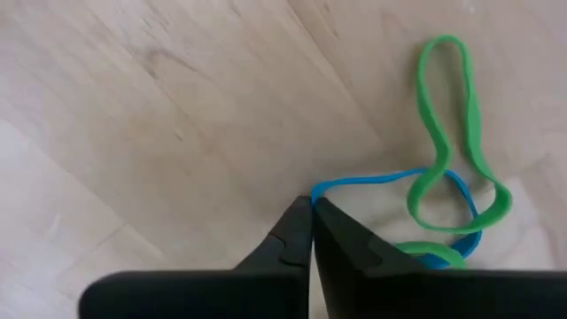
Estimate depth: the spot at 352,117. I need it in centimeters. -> 9 cm
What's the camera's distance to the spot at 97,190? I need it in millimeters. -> 100 mm
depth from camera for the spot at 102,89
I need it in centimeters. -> 9 cm
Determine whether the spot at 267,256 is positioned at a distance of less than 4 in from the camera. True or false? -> true
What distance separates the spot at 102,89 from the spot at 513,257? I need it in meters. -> 0.17 m
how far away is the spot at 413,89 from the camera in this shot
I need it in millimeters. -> 92 mm
